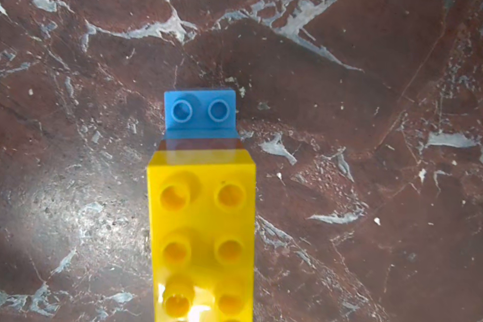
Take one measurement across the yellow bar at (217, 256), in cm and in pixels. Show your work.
True size ≈ 3.1 cm
Edges: (152, 258), (253, 256)
Apparent size = √((253 − 152)² + (258 − 256)²) = 101 px
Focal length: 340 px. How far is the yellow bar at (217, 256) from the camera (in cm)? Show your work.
Distance = focal length × true size ÷ apparent size = 340 × 3.1 ÷ 101 = 10.4 cm
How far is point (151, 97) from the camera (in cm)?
20.7
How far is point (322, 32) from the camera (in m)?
0.204
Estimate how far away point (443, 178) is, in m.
0.229
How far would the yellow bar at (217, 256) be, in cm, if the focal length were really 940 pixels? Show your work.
Distance = focal length × true size ÷ apparent size = 940 × 3.1 ÷ 101 = 28.9 cm
